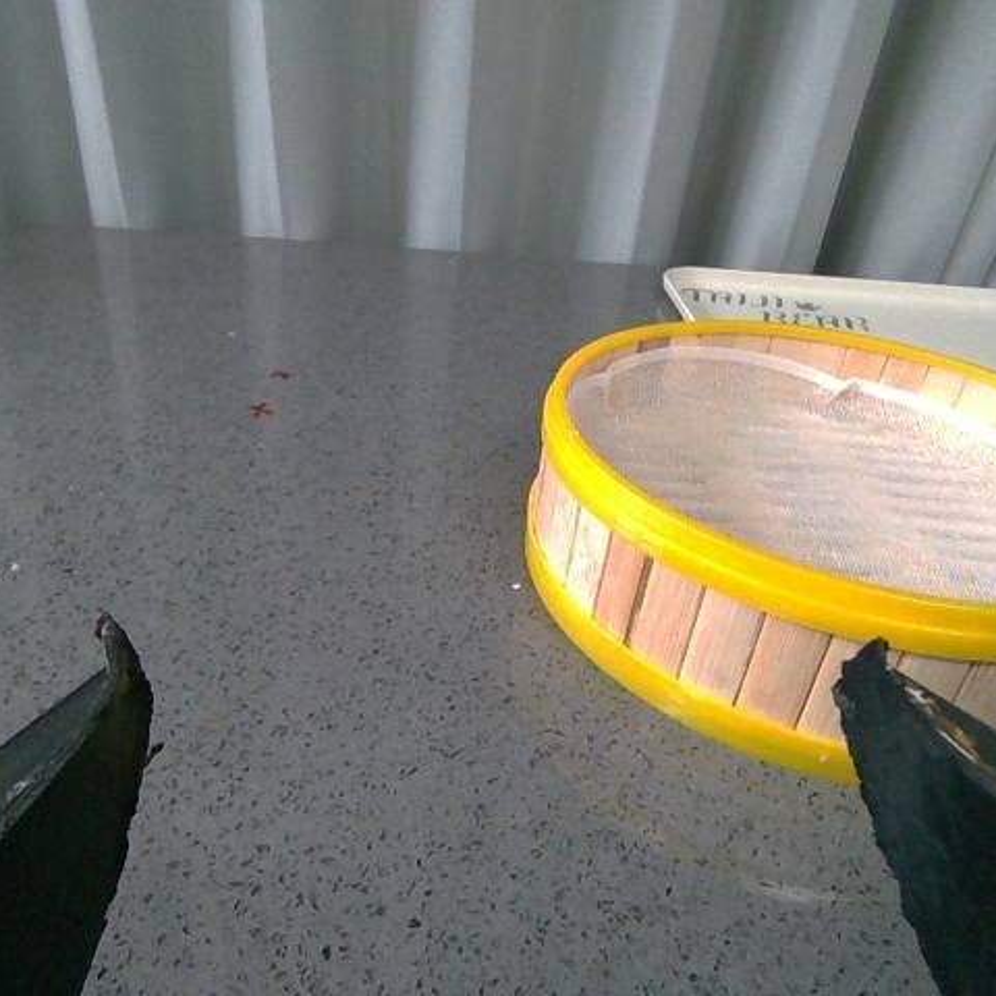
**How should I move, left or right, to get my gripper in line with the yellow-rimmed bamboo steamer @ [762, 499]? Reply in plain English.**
Measured against the claw, the yellow-rimmed bamboo steamer lies right.

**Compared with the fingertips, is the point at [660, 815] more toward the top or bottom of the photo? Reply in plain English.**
The point at [660, 815] is closer to the bottom edge than the fingertips.

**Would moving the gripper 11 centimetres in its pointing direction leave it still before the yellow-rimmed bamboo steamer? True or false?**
True

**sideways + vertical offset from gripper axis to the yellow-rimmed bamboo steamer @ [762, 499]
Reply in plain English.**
The alignment correction needed for the yellow-rimmed bamboo steamer @ [762, 499] in the end effector's frame is 13.0 centimetres right and 9.0 centimetres down.

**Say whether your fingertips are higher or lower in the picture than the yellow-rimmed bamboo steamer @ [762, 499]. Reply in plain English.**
The fingertips are lower in the picture.

